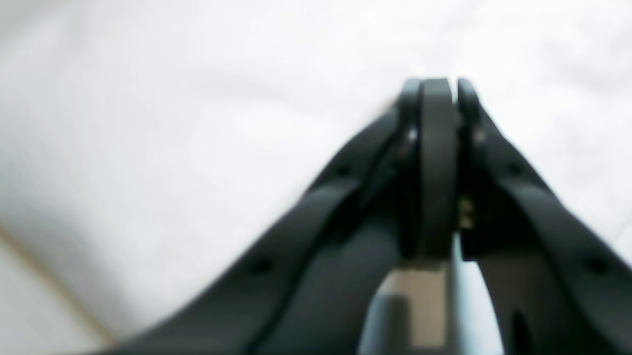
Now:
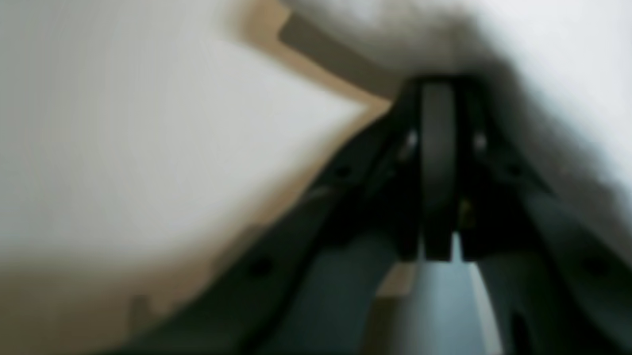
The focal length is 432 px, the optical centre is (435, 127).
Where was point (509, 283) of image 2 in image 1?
on the gripper
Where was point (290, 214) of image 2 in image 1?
on the gripper
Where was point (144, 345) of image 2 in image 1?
on the gripper
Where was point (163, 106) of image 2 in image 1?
out of view
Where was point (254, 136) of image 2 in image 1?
[46, 346]
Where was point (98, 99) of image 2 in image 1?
out of view
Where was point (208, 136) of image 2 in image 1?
out of view
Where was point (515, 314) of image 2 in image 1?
on the gripper
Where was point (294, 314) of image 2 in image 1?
on the gripper
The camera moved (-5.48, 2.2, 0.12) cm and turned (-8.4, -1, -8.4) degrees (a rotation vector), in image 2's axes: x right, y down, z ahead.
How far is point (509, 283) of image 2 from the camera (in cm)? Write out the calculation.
Same point in image 1: it moves with the camera, so can't triangulate
Estimated depth ≈ 8.1 cm
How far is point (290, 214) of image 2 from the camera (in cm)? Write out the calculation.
Same point in image 1: it moves with the camera, so can't triangulate
Estimated depth ≈ 7.5 cm
